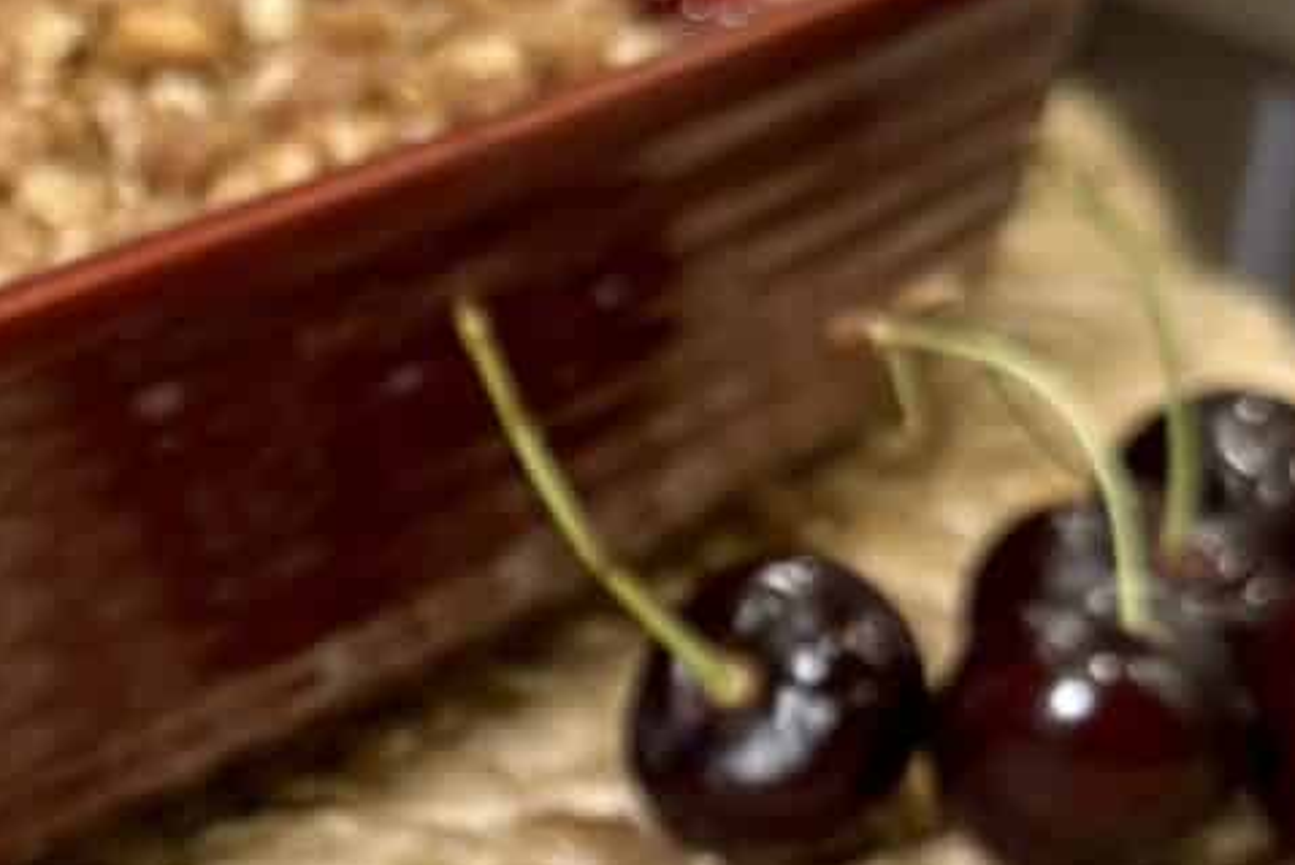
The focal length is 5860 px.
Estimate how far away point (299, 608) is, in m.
0.508
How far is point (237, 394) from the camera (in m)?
0.482
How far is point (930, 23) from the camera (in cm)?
54.7
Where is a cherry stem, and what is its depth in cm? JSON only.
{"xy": [583, 527], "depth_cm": 52.6}
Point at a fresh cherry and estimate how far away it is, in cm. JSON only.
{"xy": [746, 679], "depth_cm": 51.5}
